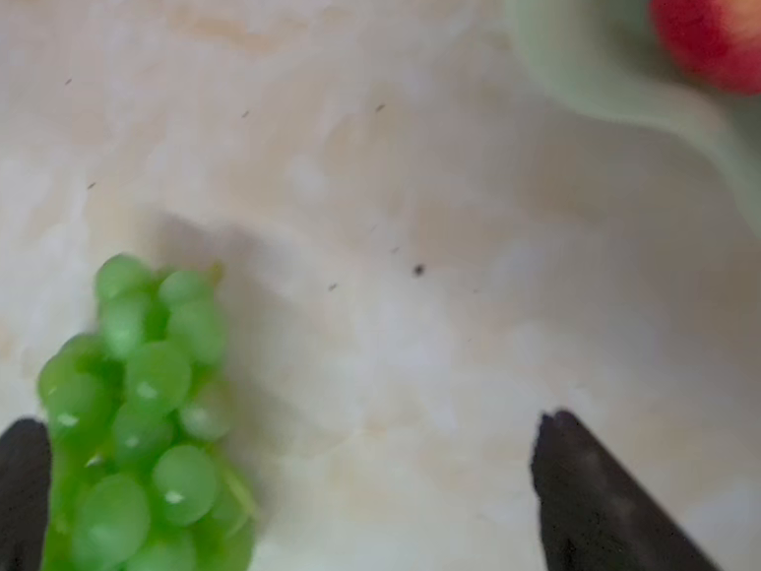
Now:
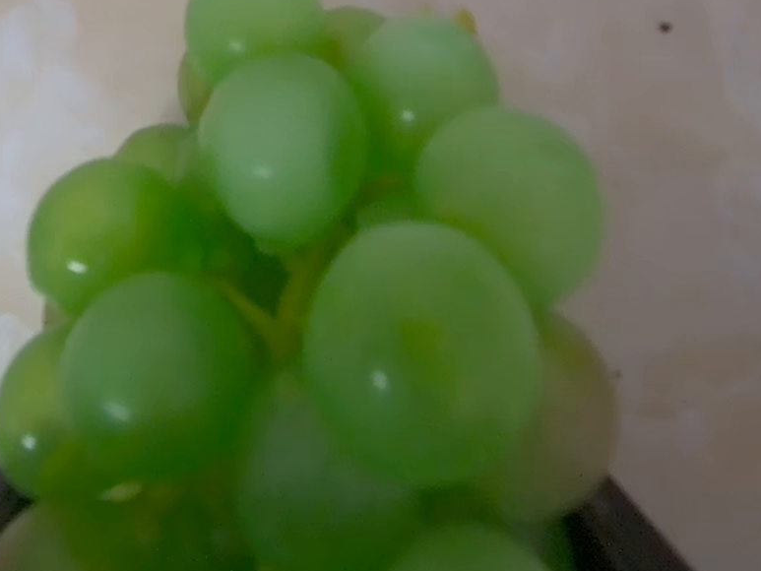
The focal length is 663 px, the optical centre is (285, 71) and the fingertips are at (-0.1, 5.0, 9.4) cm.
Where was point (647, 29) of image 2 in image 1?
[327, 286]
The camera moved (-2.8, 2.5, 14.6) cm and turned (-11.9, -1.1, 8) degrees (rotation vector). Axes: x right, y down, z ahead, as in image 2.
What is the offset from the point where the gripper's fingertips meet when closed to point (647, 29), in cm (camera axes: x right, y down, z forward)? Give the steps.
Same point in image 1: (327, 286)
Lens distortion: small
Without the rotation = (327, 286) rotated by (11.9, 1.1, -8) degrees = (357, 134)
Parallax in x = 357 - 647 = -290 px
Pixels from centre = 357 - 285 = 72 px
Depth = (focal length · move right - pixels from centre · move ahead) / parallax = (663 · (-2.8) - 72 · 14.6) / (-290) = (-1856.4 - 1051.2) / (-290) = -2907.6 / (-290) = 10.0 cm
Right of the camera = (x - centre x) · depth / focal length = (647 - 285) · 10.0 / 663 = 5.5 cm
Down from the camera = (y - centre y) · depth / focal length = (29 - 71) · 10.0 / 663 = -0.6 cm
From the fingertips = (right, down, depth) - fingertips = (5.5, -0.6, 10.0) - (-0.1, 5.0, 9.4) = (5.6, -5.6, 0.6) cm
If I closed now, would that point be between the fingertips? no
